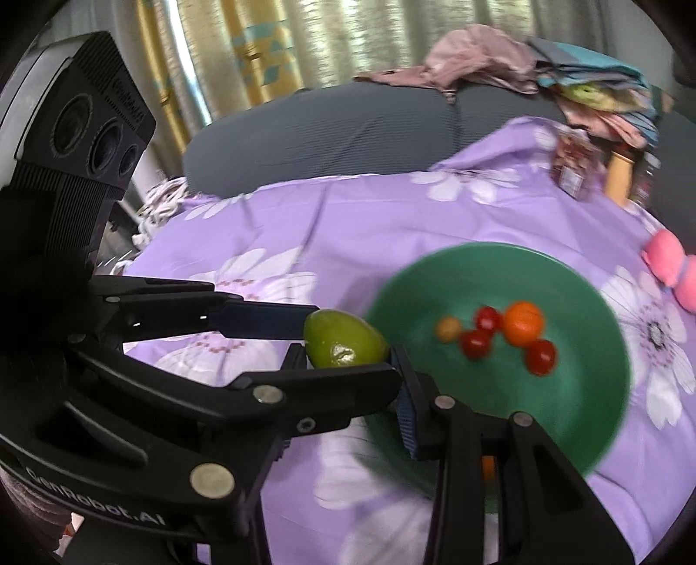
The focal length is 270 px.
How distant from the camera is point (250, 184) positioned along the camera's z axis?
632mm

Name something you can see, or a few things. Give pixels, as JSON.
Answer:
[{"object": "gold curtains", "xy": [261, 57]}]

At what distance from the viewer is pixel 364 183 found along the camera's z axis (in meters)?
0.497

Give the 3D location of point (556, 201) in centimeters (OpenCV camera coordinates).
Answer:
(32.9, -13.3, 31.7)

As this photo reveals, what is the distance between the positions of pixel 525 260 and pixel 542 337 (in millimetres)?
76

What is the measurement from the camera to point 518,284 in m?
0.211

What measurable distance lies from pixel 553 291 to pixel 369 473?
20.7 centimetres

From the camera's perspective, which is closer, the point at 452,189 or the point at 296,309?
the point at 296,309

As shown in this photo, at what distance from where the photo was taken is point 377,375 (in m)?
0.077

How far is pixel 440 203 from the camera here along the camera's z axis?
15.61 inches

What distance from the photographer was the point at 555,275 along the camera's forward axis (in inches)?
7.09

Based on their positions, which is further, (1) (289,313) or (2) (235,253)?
(2) (235,253)

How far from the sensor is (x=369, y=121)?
0.508 m

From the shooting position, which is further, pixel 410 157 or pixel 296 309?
pixel 410 157

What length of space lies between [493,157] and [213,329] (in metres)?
0.573

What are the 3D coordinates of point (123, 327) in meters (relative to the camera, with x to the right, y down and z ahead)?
(-0.093, 0.018, 0.080)

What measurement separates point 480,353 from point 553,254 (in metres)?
0.172

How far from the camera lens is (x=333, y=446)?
16.2cm
